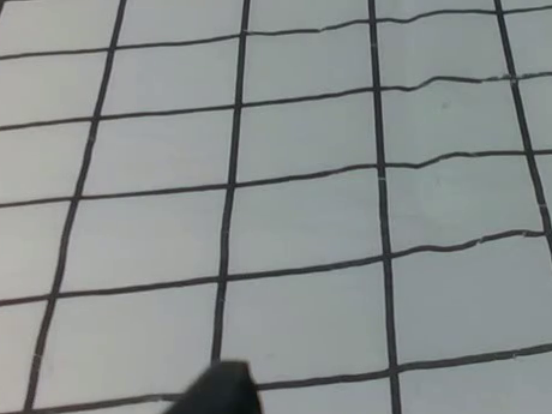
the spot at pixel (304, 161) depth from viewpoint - 35.1 centimeters.
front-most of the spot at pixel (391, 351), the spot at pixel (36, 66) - The spot at pixel (391, 351).
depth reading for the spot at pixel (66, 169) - 36.8 centimeters.
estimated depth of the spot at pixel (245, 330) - 30.6 centimeters.
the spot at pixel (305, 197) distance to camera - 34.0 centimeters.
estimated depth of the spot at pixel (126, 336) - 31.3 centimeters.
